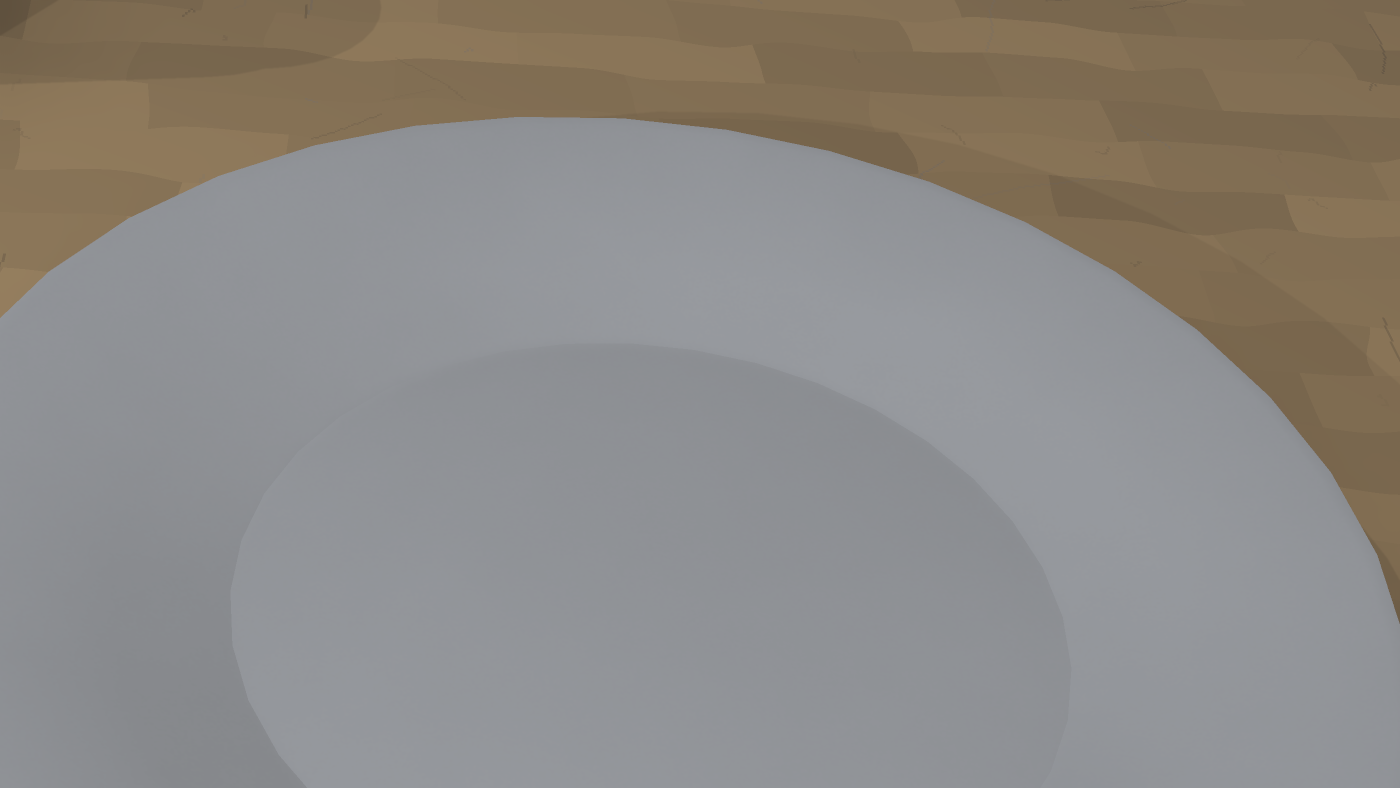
Input: At what distance from the camera does the spot at (1218, 115) appear?
Output: 58.0 cm
Input: How far from the camera would you say the spot at (40, 703) is?
Output: 36.7 cm
Input: Is it the spot at (1031, 258) or the spot at (1393, 177) that's farther from the camera?
Output: the spot at (1393, 177)
Input: The spot at (354, 661) is how far from the camera?
Output: 39.7 cm
